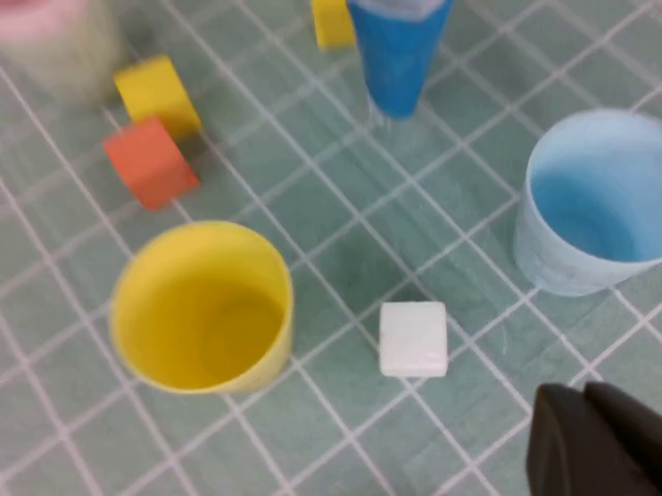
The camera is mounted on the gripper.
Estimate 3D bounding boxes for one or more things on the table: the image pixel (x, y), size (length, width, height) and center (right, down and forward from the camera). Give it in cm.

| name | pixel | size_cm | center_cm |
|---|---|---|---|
| yellow cup | [203, 307] | [7.7, 7.4, 8.8] | [-5.3, 4.0, 30.9] |
| orange cube | [144, 155] | [3.7, 3.6, 3.7] | [-10.7, -4.9, 37.7] |

